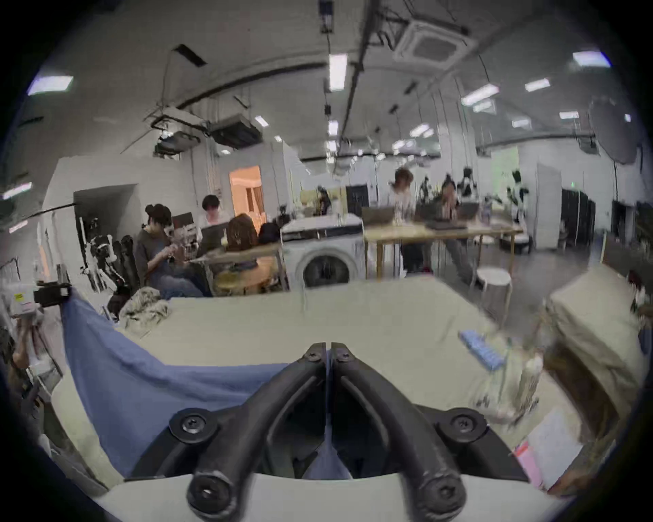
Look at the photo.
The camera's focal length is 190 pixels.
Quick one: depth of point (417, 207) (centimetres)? ~159.0 centimetres.
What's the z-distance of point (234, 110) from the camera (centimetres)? ~400.8 centimetres.
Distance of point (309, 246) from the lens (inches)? ~53.1 inches.
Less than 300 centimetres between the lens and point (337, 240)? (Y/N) Y.
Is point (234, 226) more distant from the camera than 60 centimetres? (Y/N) Y.
